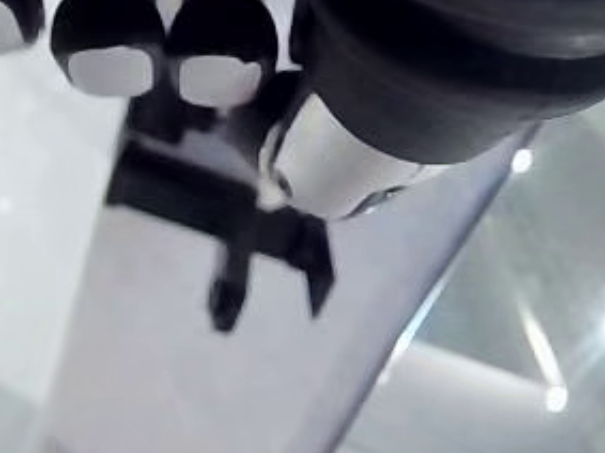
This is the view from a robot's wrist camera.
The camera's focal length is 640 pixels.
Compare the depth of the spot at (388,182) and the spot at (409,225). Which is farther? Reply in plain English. The spot at (409,225) sits farther back.
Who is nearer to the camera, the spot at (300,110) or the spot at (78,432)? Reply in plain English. The spot at (300,110) is in front.
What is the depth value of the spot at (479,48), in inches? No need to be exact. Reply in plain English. It's roughly 3 inches from the lens.
